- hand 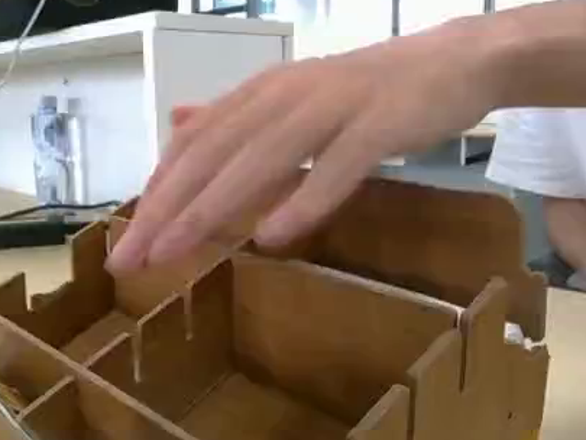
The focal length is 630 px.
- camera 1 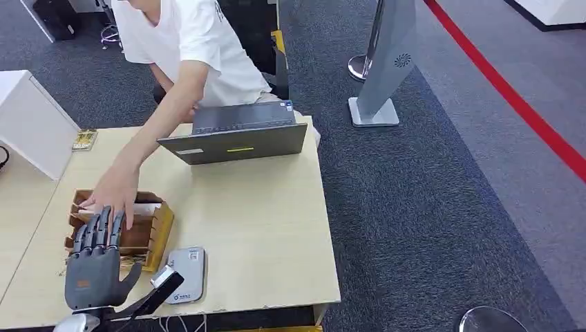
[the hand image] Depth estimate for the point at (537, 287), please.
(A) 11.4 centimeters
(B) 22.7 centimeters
(B)
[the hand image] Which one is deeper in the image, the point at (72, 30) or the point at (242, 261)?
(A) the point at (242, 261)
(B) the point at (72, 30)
(B)
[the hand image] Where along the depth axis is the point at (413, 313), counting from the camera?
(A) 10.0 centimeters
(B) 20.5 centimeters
(B)
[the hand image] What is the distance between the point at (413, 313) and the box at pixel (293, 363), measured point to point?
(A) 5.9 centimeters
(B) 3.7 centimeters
(A)
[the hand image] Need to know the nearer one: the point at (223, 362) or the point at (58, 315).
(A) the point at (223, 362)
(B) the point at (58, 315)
(A)
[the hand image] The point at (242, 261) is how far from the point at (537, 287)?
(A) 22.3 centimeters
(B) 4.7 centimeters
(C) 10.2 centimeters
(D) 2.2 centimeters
(C)
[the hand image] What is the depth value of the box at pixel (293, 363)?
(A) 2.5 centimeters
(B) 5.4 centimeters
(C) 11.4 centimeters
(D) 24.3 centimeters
(D)
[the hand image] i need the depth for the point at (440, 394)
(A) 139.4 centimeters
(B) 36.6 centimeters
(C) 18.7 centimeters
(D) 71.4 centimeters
(C)
